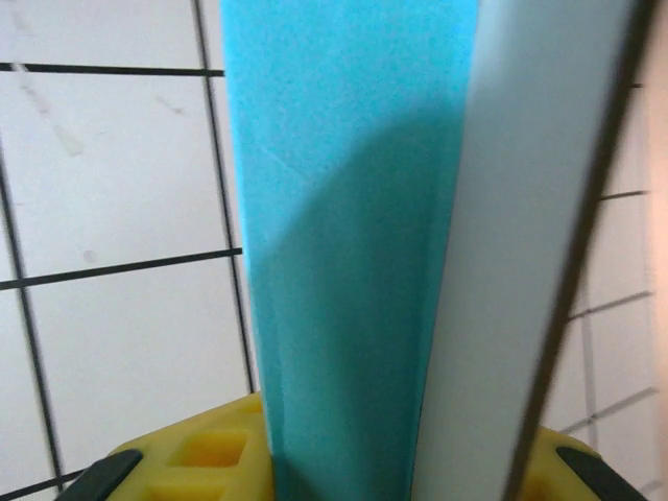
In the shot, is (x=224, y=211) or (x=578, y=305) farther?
(x=578, y=305)

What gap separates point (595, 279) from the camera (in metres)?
0.370

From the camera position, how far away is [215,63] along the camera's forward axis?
0.228 metres

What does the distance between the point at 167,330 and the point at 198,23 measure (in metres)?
0.168

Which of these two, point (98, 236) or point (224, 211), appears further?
point (224, 211)

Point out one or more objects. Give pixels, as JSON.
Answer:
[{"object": "paper box", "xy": [344, 209]}]

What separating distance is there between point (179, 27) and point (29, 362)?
0.186m

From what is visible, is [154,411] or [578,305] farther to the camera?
[578,305]

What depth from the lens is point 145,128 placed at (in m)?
0.214

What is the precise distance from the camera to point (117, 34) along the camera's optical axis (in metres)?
0.207

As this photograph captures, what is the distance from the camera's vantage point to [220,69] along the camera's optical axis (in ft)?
0.752

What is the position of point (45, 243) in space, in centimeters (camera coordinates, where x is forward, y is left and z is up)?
(19.7, 13.9, 0.5)

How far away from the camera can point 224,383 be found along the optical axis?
0.236 metres

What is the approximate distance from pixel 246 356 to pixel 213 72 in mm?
162

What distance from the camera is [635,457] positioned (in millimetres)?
405

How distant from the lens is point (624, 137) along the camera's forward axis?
378 mm

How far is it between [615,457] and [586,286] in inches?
6.87

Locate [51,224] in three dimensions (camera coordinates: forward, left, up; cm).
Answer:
(19.8, 13.7, 1.5)
